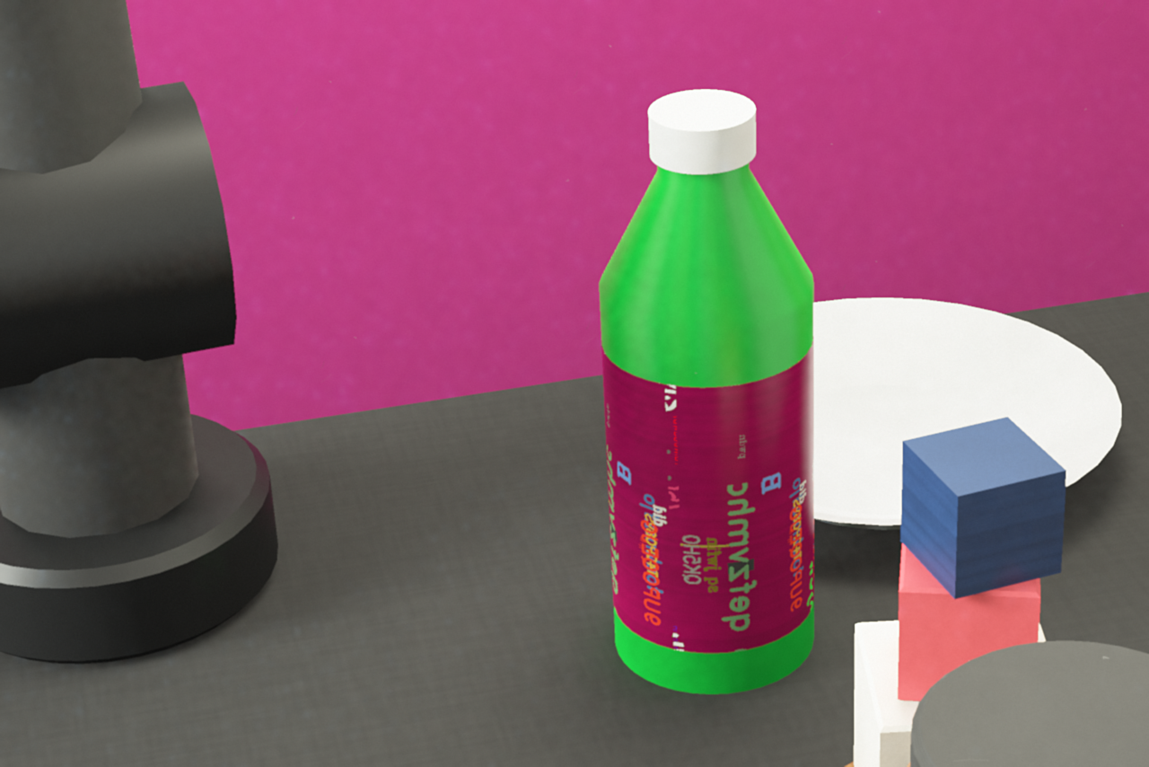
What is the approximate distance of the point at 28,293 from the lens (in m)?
0.747

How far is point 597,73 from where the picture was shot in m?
1.127

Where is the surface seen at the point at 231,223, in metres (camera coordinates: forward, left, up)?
(1.120, 0.151, 0.071)

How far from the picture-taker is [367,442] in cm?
91.7

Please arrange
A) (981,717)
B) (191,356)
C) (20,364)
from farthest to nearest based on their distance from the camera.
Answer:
(191,356) > (20,364) > (981,717)

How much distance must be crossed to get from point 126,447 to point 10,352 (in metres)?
0.054

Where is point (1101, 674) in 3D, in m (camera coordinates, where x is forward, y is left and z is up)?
(0.521, -0.108, -0.060)

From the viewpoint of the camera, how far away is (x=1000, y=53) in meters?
1.169

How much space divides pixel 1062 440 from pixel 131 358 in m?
0.317

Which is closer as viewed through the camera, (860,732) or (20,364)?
(860,732)

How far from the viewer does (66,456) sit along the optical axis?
0.787 meters

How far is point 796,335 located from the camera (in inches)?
28.59

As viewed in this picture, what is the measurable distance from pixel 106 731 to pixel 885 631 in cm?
25.9

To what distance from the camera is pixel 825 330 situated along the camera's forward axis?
0.942 m

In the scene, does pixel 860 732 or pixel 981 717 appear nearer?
pixel 981 717

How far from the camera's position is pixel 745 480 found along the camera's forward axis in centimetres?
73.6

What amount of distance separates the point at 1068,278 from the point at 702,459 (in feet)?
1.793
